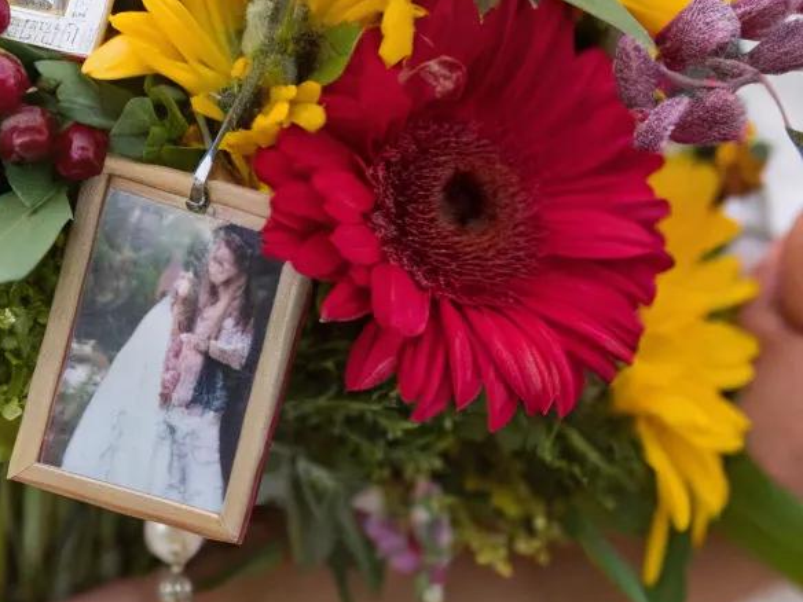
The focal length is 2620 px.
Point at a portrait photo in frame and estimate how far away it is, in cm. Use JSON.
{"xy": [162, 356], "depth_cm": 59.2}
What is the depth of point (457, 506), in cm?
66.3
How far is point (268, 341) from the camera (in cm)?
58.8
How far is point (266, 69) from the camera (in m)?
0.568
